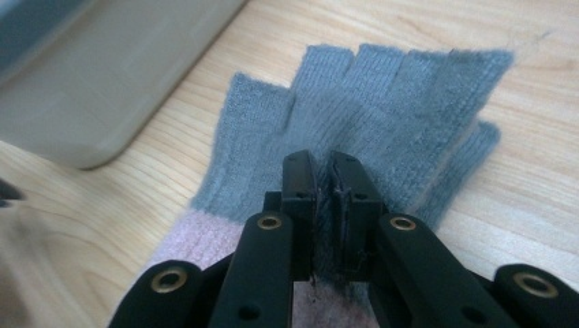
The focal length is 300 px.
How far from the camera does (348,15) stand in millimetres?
200

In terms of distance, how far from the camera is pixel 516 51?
0.168 metres

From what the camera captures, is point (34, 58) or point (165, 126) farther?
point (165, 126)

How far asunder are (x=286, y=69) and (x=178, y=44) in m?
0.067

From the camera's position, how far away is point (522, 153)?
0.467 ft

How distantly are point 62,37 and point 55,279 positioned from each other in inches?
4.63

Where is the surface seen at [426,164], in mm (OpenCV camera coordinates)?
(44, 0, 94)

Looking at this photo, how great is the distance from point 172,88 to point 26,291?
0.134 meters

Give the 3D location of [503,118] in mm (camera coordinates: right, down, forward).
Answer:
(110, -23, 152)

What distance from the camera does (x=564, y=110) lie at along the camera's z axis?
14.9cm

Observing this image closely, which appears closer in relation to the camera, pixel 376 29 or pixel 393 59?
pixel 393 59

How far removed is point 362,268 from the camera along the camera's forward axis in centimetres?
7.5

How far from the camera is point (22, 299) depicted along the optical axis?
148 mm

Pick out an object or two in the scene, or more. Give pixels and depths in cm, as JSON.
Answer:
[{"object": "top glove", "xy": [383, 108], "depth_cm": 10.4}]

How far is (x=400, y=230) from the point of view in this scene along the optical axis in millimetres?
67

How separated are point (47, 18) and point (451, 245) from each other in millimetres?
187

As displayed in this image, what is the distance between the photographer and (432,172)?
0.310 ft

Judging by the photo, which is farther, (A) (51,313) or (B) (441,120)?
(A) (51,313)
